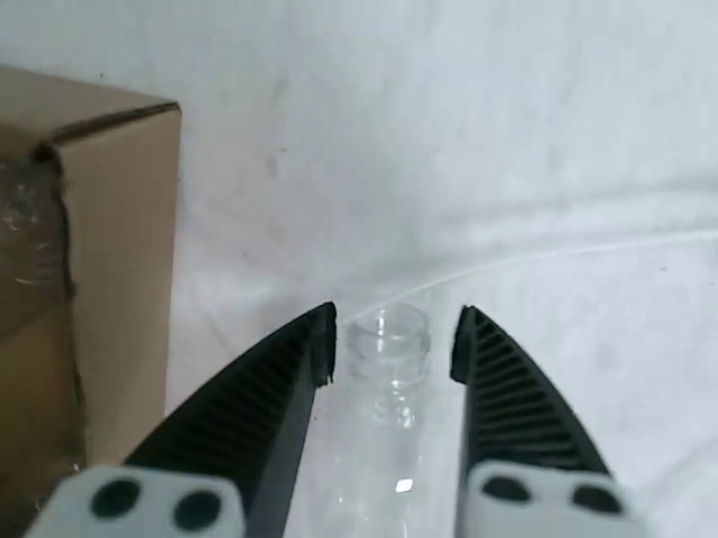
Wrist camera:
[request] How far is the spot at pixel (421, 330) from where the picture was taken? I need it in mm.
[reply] It's roughly 170mm from the lens.
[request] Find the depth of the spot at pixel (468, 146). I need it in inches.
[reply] Its depth is about 5.8in.
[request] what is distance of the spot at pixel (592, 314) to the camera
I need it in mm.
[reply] Approximately 167mm.
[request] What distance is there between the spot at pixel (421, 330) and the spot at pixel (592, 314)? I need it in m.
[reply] 0.057m or so.
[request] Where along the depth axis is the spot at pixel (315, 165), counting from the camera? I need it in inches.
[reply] 5.9in.
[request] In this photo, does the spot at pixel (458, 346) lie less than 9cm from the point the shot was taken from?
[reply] no
